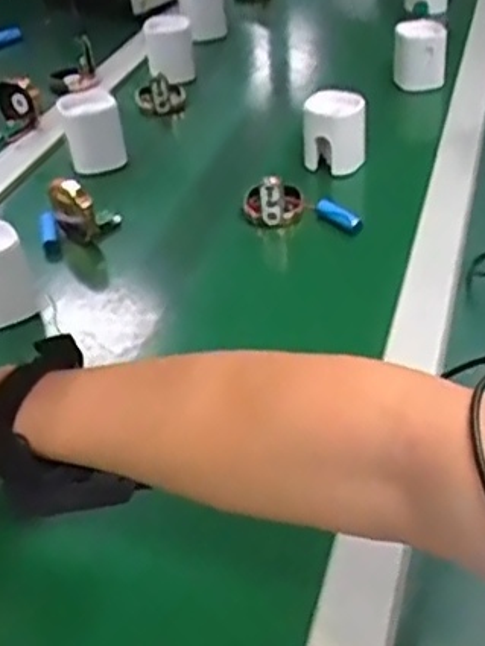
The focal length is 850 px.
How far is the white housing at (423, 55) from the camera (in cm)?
101.9
